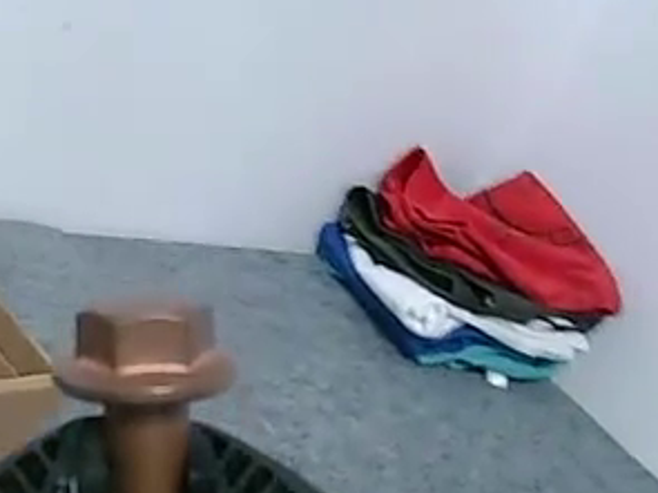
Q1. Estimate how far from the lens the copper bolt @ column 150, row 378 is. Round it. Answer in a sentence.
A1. Seen from the camera, the copper bolt @ column 150, row 378 lies at a depth of 10cm.

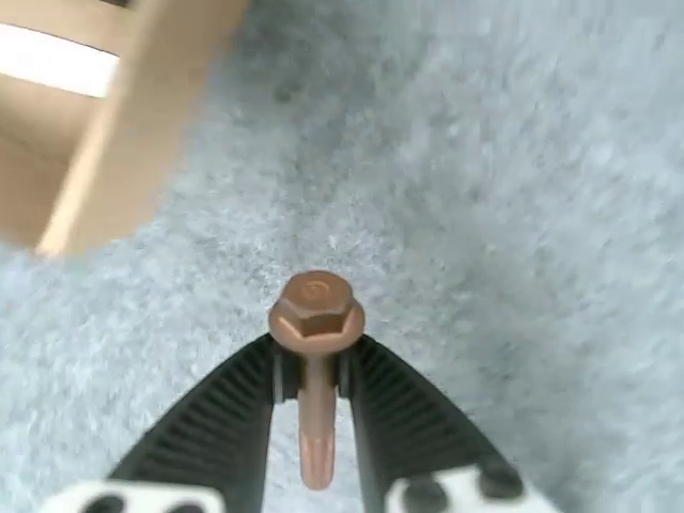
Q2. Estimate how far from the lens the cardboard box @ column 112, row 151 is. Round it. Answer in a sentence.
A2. Seen from the camera, the cardboard box @ column 112, row 151 lies at a depth of 14cm.

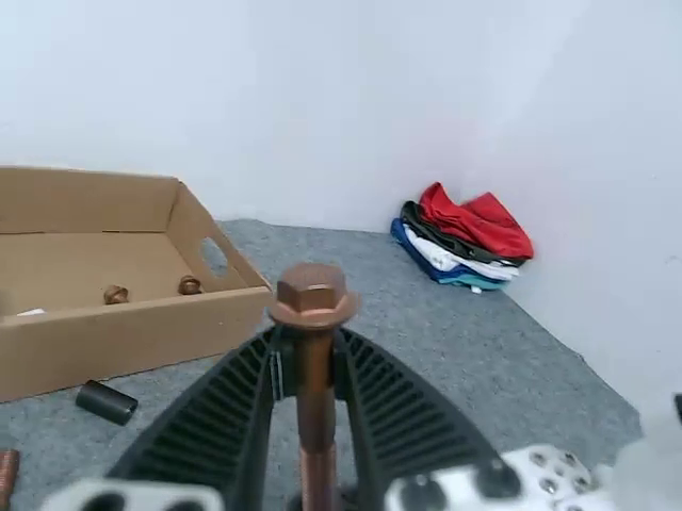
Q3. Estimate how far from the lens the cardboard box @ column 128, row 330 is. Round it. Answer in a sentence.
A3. Seen from the camera, the cardboard box @ column 128, row 330 lies at a depth of 32cm.

